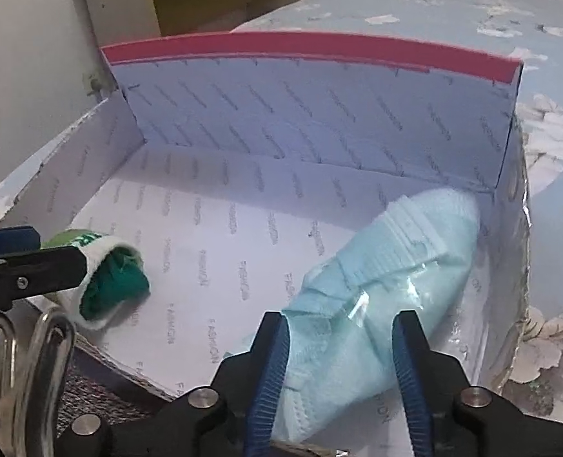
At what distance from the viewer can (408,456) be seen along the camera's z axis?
126 millimetres

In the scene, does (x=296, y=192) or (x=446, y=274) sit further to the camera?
(x=296, y=192)

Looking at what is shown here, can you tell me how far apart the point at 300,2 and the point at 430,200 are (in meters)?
0.778

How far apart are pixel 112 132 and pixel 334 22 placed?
0.432 meters

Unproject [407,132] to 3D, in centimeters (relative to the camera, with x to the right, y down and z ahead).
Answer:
(6.6, -5.1, 19.9)

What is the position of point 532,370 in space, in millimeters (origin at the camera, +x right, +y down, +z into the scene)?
(101, 60, 132)

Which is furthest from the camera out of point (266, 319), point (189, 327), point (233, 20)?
point (233, 20)

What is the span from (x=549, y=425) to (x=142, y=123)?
320mm

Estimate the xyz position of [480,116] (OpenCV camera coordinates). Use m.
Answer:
(0.093, -0.054, 0.166)

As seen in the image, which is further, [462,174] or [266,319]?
[462,174]

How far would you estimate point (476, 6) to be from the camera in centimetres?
61.0

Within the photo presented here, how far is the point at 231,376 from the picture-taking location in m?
0.090

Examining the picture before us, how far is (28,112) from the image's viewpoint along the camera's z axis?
1.194m

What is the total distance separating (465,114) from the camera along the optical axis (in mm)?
169

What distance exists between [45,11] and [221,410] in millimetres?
1575

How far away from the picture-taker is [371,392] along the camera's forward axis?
123 millimetres

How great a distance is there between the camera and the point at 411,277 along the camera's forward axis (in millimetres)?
140

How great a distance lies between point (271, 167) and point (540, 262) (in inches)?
6.71

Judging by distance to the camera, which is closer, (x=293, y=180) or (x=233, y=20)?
(x=293, y=180)

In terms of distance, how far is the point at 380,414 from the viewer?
5.55 inches

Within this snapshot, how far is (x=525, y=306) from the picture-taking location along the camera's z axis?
107 millimetres

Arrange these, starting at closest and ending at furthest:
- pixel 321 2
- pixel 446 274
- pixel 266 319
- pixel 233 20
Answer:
pixel 266 319
pixel 446 274
pixel 321 2
pixel 233 20

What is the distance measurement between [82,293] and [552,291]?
0.742 feet
